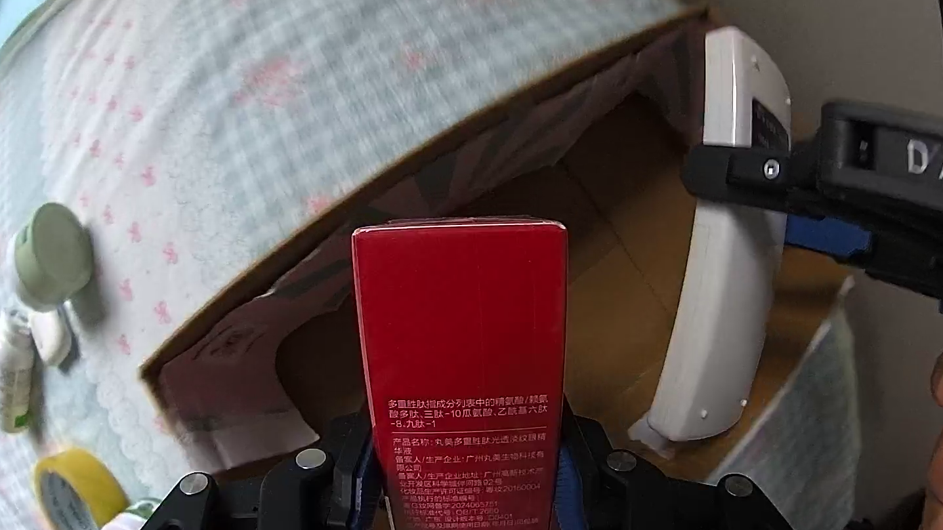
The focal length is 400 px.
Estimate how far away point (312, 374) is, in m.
0.210
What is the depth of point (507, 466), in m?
0.088
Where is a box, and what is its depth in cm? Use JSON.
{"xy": [461, 303], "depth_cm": 8.1}
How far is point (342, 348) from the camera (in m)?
0.213
